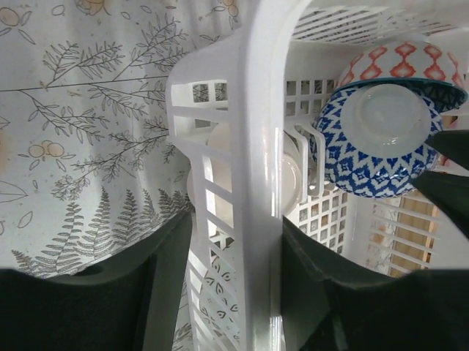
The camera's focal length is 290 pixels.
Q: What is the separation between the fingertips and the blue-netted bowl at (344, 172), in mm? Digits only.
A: 137
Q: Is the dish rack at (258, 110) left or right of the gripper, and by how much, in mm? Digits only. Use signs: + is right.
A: 11
